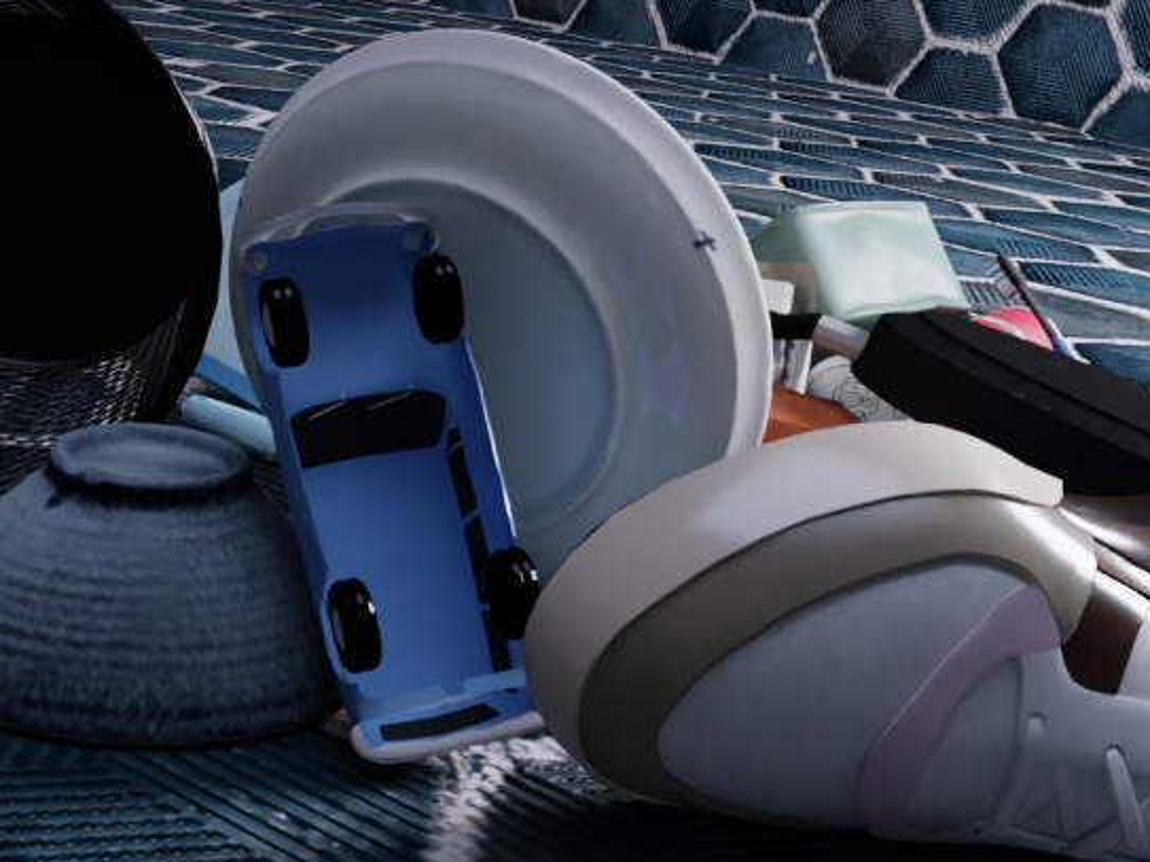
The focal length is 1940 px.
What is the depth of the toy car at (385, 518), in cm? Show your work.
Edges: (321, 207), (463, 747)
True size across the line of sight ≈ 14.9 cm
Size in pixels = √((463 − 321)² + (747 − 207)²) = 558 px
Depth = focal length × true size ÷ size in pixels = 1940 × 14.9 ÷ 558 = 51.8 cm
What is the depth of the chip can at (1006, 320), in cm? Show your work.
Edges: (803, 392), (1041, 318)
True size across the line of sight ≈ 11.6 cm
Size in pixels = √((1041 − 803)² + (392 − 318)²) = 249 px
Depth = focal length × true size ÷ size in pixels = 1940 × 11.6 ÷ 249 = 90.4 cm
